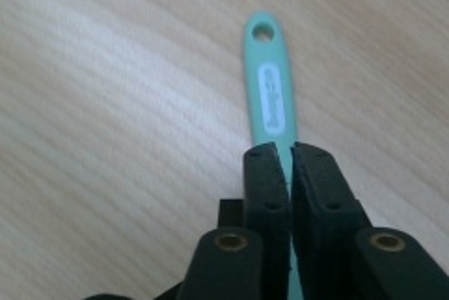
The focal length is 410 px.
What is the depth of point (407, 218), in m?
0.13
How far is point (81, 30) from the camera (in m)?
0.14
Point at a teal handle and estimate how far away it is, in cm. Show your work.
Location: (267, 66)
Endpoints: (247, 100), (292, 95)
Size in the image = √((292 - 247)² + (100 - 95)²) = 45 px
True size ≈ 1.5 cm
Depth = focal length × true size / size in the image = 410 × 1.5 / 45 = 13.7 cm
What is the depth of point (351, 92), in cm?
14.0
